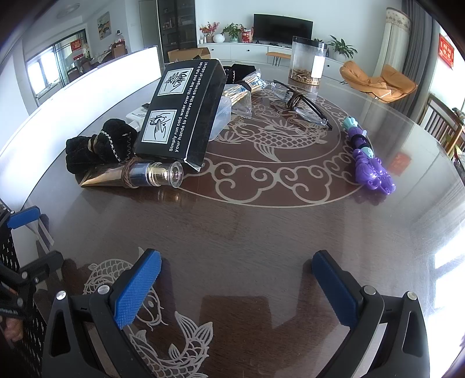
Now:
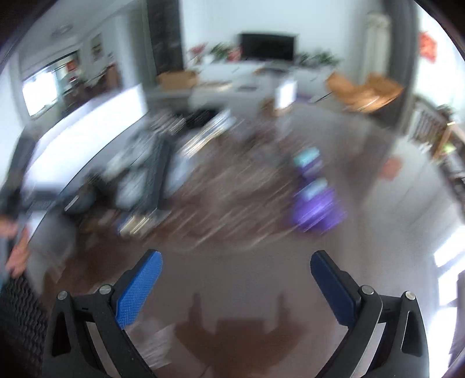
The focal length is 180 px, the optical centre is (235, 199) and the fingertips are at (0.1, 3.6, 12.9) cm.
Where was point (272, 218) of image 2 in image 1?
[329, 180]
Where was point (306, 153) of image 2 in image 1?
[350, 121]
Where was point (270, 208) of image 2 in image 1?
[326, 168]
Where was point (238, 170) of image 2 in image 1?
[281, 127]
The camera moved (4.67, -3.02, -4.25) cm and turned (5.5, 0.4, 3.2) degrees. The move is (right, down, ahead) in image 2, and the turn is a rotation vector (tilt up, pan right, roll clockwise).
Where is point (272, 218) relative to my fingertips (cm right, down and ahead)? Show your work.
Same point in image 1: (329, 180)
Lens distortion: too large to triangulate
Depth ~ 20.1 cm
Right of the camera ~ 4.3 cm
Down from the camera ~ 2.1 cm
From the fingertips = (right, down, depth) - fingertips = (4.3, 2.1, 20.1) - (0.1, 3.6, 12.9) = (4.2, -1.5, 7.2) cm
Between the fingers? no
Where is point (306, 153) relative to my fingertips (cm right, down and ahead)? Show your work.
Same point in image 1: (350, 121)
Lens distortion: too large to triangulate
Depth ~ 25.4 cm
Right of the camera ~ 10.9 cm
Down from the camera ~ -7.1 cm
From the fingertips = (right, down, depth) - fingertips = (10.9, -7.1, 25.4) - (0.1, 3.6, 12.9) = (10.8, -10.7, 12.5) cm
Between the fingers? no
